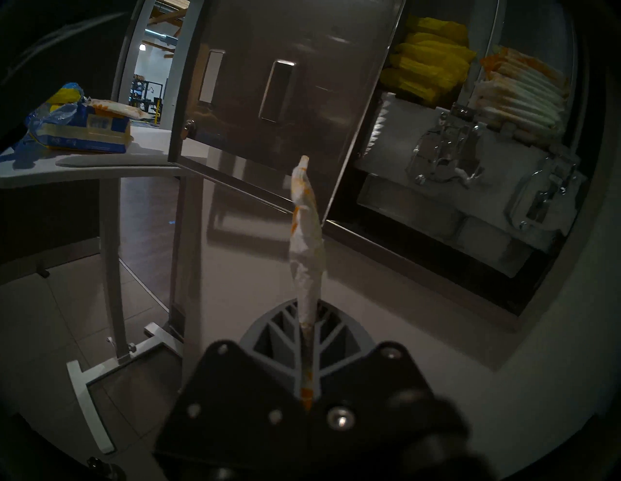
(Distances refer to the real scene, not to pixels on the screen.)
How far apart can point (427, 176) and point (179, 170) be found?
1.440 ft

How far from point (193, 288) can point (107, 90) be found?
57.39 inches

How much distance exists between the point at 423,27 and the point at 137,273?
1890 millimetres

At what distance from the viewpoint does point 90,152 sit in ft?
1.178

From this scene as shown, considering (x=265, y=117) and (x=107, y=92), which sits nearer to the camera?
(x=265, y=117)

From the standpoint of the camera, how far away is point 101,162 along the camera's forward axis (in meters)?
0.327

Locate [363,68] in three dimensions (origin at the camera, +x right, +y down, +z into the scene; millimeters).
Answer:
(72, -216, 276)

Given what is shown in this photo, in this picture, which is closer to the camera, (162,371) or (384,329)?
(384,329)

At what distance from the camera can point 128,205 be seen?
7.494 ft

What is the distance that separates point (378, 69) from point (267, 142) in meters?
0.179

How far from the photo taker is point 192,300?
2.031 feet

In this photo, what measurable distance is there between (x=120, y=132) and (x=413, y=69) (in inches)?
19.10

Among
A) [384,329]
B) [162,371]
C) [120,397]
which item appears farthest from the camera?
[162,371]

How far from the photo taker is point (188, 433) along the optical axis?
4.6cm

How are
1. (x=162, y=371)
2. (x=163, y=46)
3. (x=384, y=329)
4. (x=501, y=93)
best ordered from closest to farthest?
(x=501, y=93)
(x=384, y=329)
(x=162, y=371)
(x=163, y=46)

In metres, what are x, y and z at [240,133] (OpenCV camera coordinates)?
(-0.104, -0.163, 0.357)

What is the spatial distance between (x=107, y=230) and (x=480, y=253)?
36.80 inches

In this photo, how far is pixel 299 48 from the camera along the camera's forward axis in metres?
0.294

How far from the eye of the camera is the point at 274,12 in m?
0.287

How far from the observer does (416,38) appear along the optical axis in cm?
24.5

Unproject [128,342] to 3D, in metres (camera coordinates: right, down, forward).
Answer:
(-0.900, 0.528, 1.057)

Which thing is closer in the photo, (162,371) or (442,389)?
(442,389)

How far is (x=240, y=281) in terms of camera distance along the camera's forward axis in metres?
0.512
